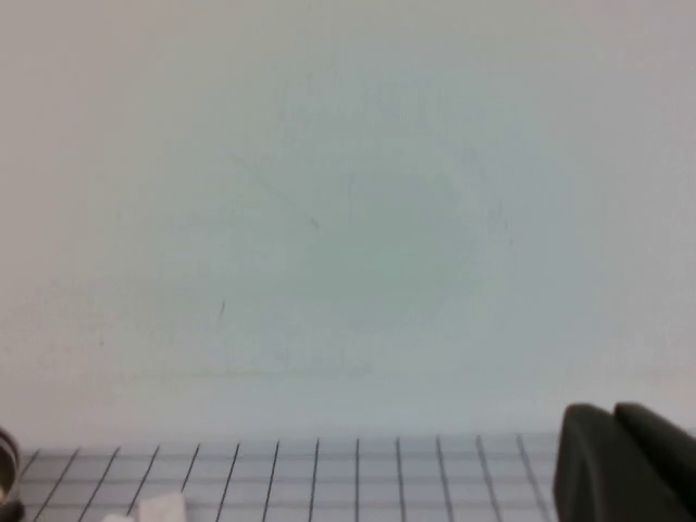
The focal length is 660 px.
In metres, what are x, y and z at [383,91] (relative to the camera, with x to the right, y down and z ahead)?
(0.036, -0.176, 0.635)

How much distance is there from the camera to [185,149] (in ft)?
2.164

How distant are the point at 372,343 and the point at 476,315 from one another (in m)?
0.120

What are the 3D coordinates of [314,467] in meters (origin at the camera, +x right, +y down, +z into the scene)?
(-0.036, 0.220, 0.759)

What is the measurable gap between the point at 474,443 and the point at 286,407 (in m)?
0.226

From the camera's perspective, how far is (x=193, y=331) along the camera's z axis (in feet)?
2.438

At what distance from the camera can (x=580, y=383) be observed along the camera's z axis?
764 mm

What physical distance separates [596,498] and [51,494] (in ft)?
2.504

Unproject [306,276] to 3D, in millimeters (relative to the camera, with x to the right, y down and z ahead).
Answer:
(-43, 2, 714)

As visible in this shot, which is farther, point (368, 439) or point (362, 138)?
point (368, 439)

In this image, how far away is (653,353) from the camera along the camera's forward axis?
2.453ft

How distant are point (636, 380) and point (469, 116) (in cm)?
36.7

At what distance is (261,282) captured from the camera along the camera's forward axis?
2.353ft

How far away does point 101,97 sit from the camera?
640 mm

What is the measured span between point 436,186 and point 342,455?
33.4 cm

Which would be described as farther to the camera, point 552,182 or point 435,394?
point 435,394

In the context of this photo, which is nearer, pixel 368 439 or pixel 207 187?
pixel 207 187

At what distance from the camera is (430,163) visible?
0.663 m

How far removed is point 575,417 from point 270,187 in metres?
0.586

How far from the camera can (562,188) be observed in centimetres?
67.2

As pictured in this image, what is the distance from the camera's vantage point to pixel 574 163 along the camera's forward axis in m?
0.662
